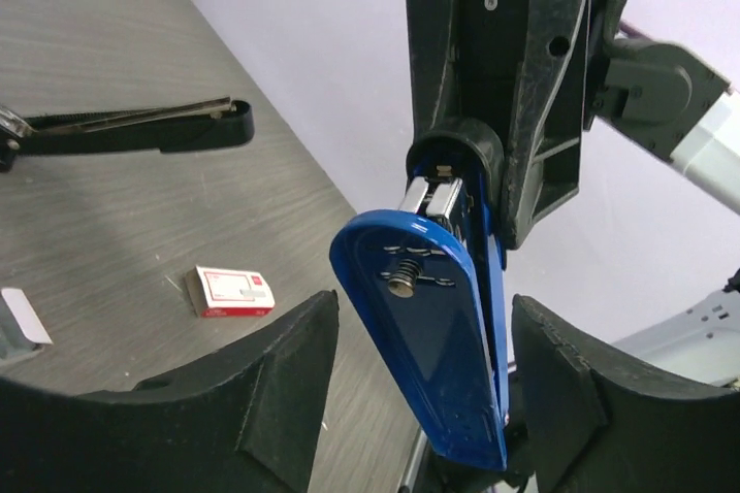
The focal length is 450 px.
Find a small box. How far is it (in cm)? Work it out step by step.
Pixel: (229, 293)
Edges: (189, 291), (270, 291)
Size in the image = 270 - 189 = 81 px
Physical size ~ 6.8 cm
Depth = focal length * physical size / size in the image = 450 * 6.8 / 81 = 37.8 cm
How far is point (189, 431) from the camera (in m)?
0.060
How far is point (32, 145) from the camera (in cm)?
28.1
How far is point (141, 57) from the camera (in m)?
0.476
